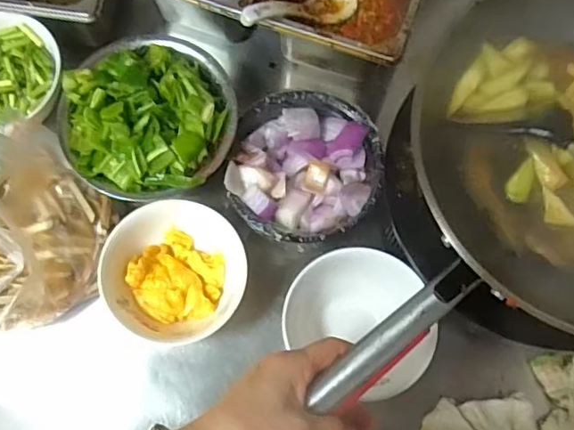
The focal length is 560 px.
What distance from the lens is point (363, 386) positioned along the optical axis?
39.8 cm

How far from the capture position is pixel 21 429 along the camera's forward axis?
1.385 m

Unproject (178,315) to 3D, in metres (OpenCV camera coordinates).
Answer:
(-0.114, 0.106, 0.568)

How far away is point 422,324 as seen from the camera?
42.1 cm

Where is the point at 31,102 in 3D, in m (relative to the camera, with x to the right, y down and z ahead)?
(-0.281, -0.121, 0.610)

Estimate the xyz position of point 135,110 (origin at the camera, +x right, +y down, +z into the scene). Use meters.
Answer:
(-0.156, -0.103, 0.570)

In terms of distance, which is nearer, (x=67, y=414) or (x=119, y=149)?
(x=119, y=149)

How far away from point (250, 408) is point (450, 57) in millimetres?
358

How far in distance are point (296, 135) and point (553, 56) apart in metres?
0.256

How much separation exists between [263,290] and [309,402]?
0.234m

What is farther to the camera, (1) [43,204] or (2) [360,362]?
(1) [43,204]

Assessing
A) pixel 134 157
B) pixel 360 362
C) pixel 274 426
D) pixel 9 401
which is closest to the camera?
pixel 274 426

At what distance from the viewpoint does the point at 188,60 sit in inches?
24.32

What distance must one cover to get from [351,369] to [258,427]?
0.087 metres

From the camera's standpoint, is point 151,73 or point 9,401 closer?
point 151,73

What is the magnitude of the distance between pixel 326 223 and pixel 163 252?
0.176 m

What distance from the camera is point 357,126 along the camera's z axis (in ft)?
2.023

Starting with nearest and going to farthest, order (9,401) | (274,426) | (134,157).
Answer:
(274,426)
(134,157)
(9,401)

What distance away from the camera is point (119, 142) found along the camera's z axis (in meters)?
0.556

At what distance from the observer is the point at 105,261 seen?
1.773ft

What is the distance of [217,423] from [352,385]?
10.4 centimetres

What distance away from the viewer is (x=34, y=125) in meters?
0.592

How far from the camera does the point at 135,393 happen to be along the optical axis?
59.79 inches
